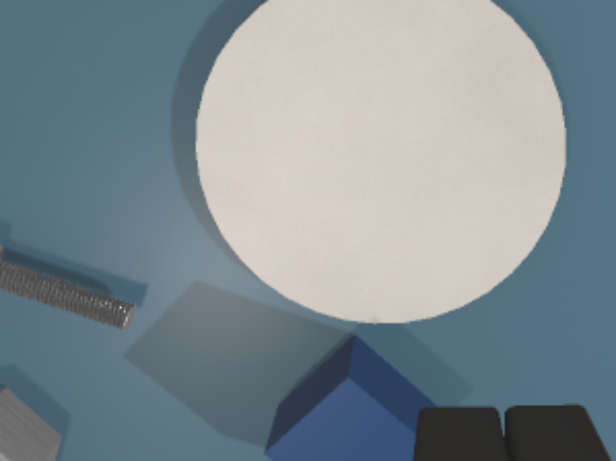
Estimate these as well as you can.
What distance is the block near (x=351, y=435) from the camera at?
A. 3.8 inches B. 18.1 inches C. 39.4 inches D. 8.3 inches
D. 8.3 inches
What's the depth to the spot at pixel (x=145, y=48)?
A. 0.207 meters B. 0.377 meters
A. 0.207 meters
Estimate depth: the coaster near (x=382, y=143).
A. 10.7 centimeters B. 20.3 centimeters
B. 20.3 centimeters
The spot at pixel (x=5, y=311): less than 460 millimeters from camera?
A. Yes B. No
A. Yes
